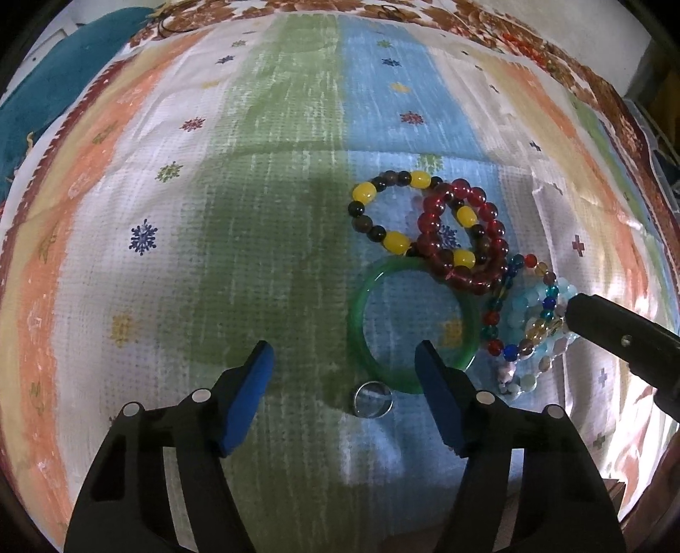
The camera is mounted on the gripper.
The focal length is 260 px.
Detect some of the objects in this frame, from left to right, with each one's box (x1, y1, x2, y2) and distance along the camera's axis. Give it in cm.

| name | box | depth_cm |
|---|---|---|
| multicolored bead bracelet | [347, 170, 443, 255] | 14.2 |
| green bangle | [348, 256, 480, 394] | 12.2 |
| silver ring | [352, 381, 394, 419] | 11.7 |
| multicolored bead bracelet | [482, 254, 577, 395] | 13.6 |

